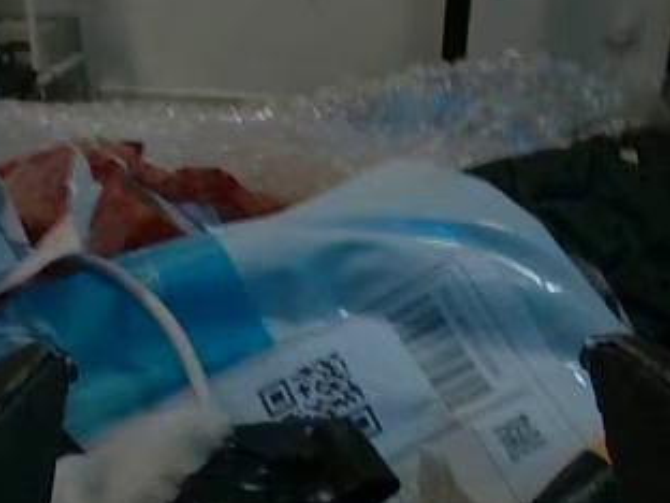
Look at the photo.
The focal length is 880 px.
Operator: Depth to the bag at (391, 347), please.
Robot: The bag at (391, 347) sits about 22.1 cm away.
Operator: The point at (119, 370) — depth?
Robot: Approximately 20.7 cm.
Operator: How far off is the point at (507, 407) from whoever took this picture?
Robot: Close to 21.5 cm.
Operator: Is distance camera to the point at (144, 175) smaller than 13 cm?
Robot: No.
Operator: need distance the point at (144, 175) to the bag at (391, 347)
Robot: I get 10.4 cm.
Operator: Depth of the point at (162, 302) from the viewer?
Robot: Maybe 21.3 cm.
